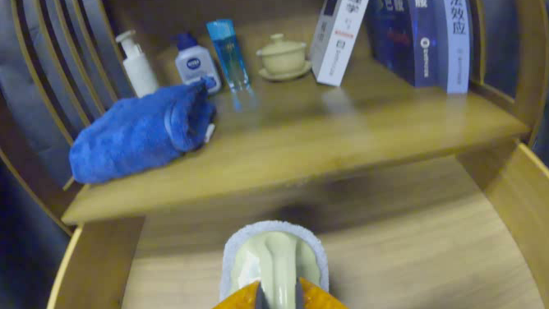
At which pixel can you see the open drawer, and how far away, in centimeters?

(406, 262), 23 centimeters

